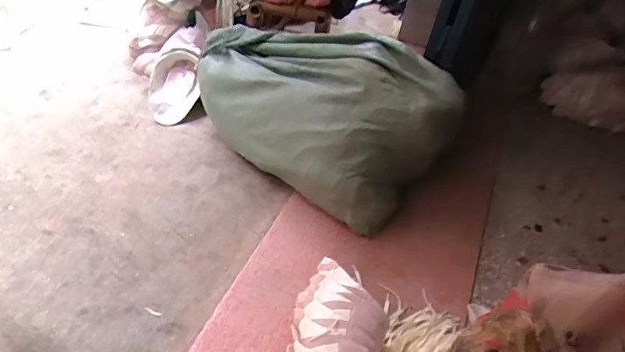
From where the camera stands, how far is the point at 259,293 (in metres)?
1.078

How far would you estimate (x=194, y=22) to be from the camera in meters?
1.784

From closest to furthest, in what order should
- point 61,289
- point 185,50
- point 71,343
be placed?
point 71,343, point 61,289, point 185,50

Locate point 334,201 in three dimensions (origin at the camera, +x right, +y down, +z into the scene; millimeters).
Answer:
(55, 62, 1188)

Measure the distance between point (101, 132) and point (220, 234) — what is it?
577mm

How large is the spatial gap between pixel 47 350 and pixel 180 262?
318 mm

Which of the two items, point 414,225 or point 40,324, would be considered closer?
point 40,324

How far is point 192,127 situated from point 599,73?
1524 millimetres

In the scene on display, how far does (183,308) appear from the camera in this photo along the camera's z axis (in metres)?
1.040

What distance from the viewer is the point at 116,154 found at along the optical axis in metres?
1.408

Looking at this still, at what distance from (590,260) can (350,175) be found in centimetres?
67.5

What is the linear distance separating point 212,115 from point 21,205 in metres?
0.542

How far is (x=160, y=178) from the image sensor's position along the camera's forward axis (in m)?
1.355

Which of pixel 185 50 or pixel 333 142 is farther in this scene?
pixel 185 50

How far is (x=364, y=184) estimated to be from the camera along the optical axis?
1143 mm

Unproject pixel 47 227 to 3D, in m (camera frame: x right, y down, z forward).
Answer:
(-0.648, 0.125, 1.174)

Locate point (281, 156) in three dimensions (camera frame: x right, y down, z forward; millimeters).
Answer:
(-78, -50, 1220)

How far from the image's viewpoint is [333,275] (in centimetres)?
98.0

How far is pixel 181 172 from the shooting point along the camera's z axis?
4.520 ft

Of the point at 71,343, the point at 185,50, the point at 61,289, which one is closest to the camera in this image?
the point at 71,343

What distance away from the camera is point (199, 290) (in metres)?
1.078

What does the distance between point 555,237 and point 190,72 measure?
1.219m

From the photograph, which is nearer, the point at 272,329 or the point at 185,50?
the point at 272,329
